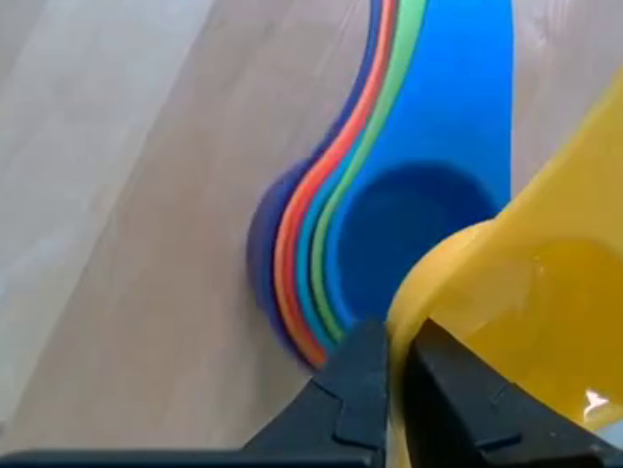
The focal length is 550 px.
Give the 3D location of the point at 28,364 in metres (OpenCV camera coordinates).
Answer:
(-0.097, 0.045, 0.193)

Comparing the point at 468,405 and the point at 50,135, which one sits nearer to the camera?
the point at 468,405

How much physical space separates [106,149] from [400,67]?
0.349 feet

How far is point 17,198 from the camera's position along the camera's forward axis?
19.1cm

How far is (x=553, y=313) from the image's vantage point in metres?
0.11

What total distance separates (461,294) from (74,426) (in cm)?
15.8

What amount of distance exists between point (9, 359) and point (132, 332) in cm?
4.0

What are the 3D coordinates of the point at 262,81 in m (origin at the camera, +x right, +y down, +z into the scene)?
(-0.019, -0.058, 0.215)

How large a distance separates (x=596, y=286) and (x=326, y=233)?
0.07 m

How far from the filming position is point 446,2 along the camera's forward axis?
0.17 m

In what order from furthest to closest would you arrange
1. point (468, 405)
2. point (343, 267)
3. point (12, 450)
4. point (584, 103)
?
point (584, 103) → point (12, 450) → point (343, 267) → point (468, 405)

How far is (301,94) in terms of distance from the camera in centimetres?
21.9

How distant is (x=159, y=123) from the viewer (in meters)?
0.20

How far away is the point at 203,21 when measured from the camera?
20.8 centimetres

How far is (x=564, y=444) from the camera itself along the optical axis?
0.06m

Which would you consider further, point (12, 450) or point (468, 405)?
point (12, 450)

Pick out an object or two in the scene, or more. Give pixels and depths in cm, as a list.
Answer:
- yellow measuring cup (562, 280): 10.4 cm

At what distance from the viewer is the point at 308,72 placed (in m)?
0.22
